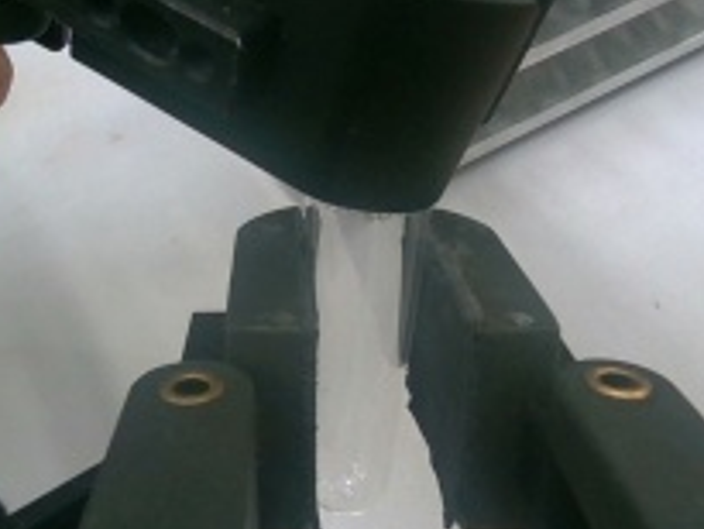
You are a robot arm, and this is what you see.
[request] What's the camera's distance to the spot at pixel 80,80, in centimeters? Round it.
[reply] Approximately 33 cm
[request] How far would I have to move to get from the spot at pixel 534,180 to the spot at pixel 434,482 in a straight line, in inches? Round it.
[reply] Approximately 5 in
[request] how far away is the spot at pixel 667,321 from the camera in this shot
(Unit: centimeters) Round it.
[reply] Approximately 23 cm
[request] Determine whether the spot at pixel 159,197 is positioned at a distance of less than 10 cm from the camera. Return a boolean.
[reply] False
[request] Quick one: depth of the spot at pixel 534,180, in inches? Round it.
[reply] Approximately 11 in
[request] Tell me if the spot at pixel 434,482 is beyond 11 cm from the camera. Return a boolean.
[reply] True
